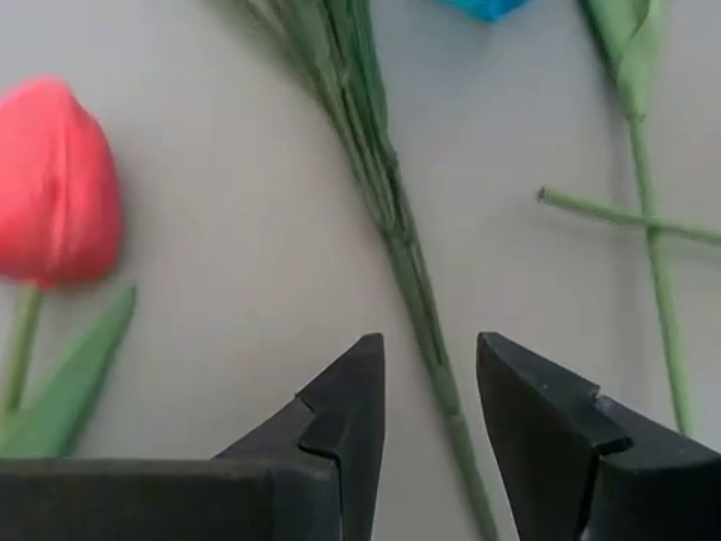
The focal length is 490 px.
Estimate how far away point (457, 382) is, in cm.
15.2
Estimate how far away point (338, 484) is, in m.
0.061
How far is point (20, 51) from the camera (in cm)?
13.0
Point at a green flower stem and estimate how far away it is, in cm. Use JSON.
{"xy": [29, 299], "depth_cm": 11.4}
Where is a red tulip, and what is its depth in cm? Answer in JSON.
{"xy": [29, 197], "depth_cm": 10.0}
